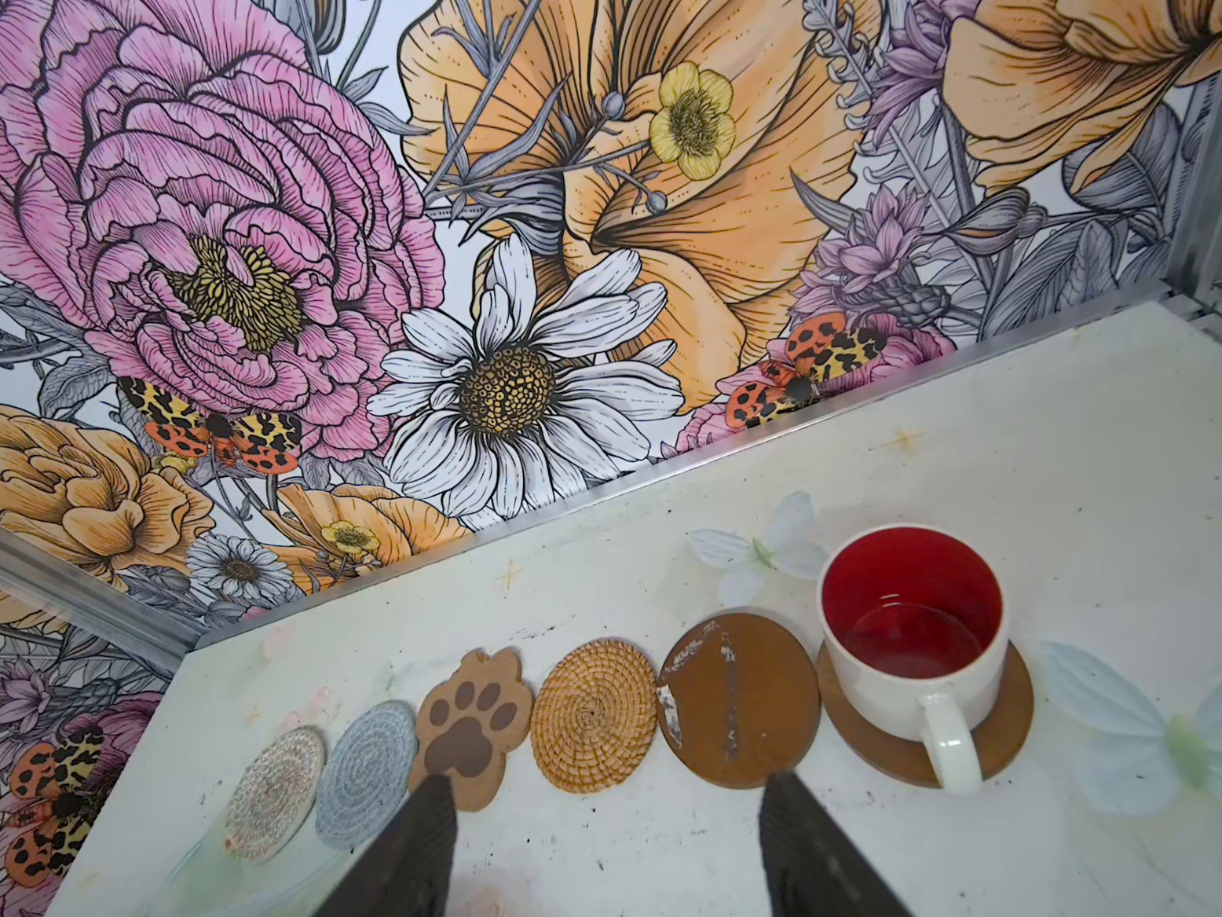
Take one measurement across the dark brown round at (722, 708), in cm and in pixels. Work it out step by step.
Physical size ≈ 10.8 cm
Opposite edges: (665, 740), (809, 661)
Size in pixels = √((809 - 665)² + (740 - 661)²) = 164 px
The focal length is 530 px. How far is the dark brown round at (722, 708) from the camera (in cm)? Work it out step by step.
Distance = focal length · physical size / size in pixels = 530 · 10.8 / 164 = 34.9 cm
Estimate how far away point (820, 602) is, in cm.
27.8
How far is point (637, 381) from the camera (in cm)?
50.1
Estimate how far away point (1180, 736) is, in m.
0.26
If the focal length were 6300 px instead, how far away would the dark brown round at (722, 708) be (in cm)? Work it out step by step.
Distance = focal length · physical size / size in pixels = 6300 · 10.8 / 164 = 414.9 cm
